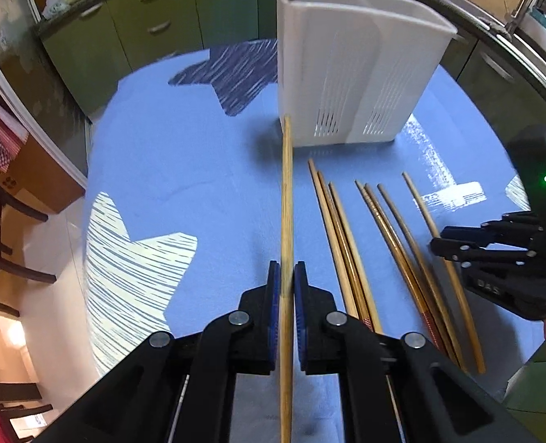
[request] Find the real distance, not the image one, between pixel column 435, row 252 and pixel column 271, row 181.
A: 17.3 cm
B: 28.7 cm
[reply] A
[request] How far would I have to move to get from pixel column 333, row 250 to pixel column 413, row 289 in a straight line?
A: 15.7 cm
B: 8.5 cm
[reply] B
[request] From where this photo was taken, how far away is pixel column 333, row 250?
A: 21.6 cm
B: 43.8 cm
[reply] A
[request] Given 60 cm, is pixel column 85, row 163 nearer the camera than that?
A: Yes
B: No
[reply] B
